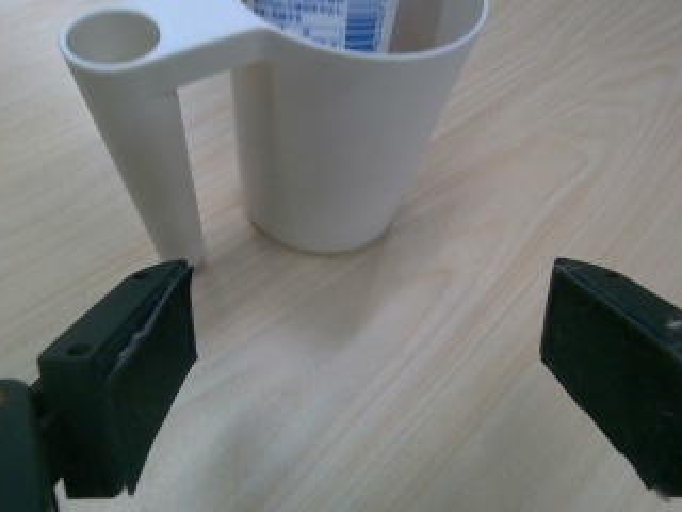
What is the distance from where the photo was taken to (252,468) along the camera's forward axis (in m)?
0.149

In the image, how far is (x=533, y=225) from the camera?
219 millimetres

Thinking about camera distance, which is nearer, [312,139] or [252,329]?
[312,139]

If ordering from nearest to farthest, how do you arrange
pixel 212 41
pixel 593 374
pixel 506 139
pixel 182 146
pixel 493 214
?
pixel 593 374 → pixel 212 41 → pixel 182 146 → pixel 493 214 → pixel 506 139

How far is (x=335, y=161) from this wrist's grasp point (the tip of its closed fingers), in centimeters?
4.8

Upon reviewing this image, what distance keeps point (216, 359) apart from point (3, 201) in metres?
0.113

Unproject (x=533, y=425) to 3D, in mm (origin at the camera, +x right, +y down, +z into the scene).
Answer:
(70, 62, 171)

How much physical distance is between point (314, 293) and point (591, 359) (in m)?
0.115

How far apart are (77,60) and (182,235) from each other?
0.238 ft

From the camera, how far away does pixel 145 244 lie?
0.601 ft

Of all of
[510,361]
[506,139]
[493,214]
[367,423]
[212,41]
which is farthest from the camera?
[506,139]

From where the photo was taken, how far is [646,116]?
0.275m

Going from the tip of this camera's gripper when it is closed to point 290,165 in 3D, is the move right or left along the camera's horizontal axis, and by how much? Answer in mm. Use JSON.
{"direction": "left", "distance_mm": 22}

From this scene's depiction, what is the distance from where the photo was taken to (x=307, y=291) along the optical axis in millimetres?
184

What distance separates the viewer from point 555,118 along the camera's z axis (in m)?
0.263

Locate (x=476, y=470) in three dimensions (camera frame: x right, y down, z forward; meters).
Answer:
(0.046, 0.073, 0.160)

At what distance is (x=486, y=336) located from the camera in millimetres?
186

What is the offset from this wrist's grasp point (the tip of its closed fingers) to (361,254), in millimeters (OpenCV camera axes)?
(3, -8, 82)

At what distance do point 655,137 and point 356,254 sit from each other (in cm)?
19.6

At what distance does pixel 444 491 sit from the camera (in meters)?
0.155

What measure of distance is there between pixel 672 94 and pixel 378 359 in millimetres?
261

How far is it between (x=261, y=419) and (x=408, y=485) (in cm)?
5.4

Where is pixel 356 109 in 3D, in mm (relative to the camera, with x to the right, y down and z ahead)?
(4, -39, 125)

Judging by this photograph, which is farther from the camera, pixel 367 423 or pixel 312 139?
pixel 367 423

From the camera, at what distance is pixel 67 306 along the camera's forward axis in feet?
0.543

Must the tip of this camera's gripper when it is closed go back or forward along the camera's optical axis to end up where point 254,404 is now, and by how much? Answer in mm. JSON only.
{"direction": "forward", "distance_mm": 45}
